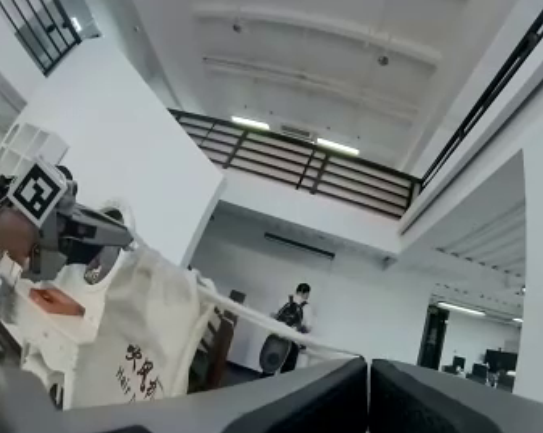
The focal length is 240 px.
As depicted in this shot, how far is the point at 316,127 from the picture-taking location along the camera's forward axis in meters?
6.49

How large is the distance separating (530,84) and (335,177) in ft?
9.24

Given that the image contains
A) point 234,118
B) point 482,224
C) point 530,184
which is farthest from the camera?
point 234,118

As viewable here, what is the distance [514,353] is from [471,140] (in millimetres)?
6654

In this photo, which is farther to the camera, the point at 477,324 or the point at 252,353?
the point at 477,324

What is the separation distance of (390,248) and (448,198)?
136.8 cm

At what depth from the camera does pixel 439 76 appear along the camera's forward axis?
335.8 cm

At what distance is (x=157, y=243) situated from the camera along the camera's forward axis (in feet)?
5.97

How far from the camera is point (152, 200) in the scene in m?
1.95

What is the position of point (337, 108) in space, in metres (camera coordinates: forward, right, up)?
(5.580, 1.426, 2.625)

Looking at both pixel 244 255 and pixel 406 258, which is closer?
pixel 406 258

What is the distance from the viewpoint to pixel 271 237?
411.6 centimetres

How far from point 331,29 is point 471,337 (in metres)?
7.66

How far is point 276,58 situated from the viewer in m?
5.23

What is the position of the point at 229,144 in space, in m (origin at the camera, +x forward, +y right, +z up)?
(4.052, -0.686, 1.130)

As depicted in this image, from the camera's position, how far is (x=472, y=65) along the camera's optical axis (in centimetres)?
227.2

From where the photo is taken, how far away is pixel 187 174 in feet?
6.49

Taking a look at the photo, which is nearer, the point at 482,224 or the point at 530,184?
the point at 530,184

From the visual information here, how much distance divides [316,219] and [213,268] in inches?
84.93

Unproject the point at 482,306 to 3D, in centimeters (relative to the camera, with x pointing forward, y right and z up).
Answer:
(374.1, 448.5, -200.8)

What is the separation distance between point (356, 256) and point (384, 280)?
64.6 centimetres

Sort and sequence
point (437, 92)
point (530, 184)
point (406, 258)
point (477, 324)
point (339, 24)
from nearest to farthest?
1. point (530, 184)
2. point (406, 258)
3. point (437, 92)
4. point (339, 24)
5. point (477, 324)

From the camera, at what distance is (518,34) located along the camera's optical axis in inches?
68.09
